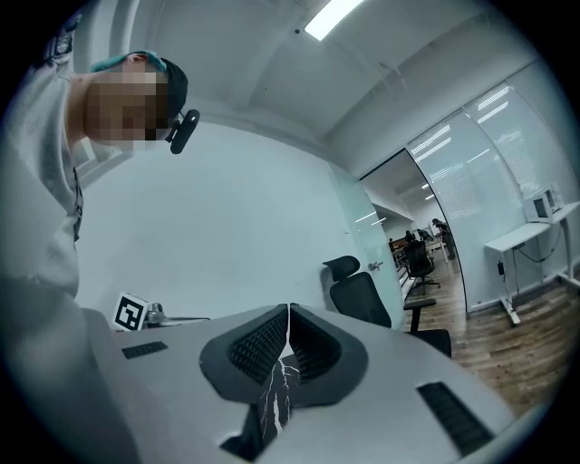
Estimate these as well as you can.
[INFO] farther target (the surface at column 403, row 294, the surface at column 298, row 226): surface at column 403, row 294
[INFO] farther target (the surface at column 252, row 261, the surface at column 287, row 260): surface at column 287, row 260
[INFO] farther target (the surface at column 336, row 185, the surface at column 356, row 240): surface at column 336, row 185
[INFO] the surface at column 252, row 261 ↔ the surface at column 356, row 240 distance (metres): 1.14
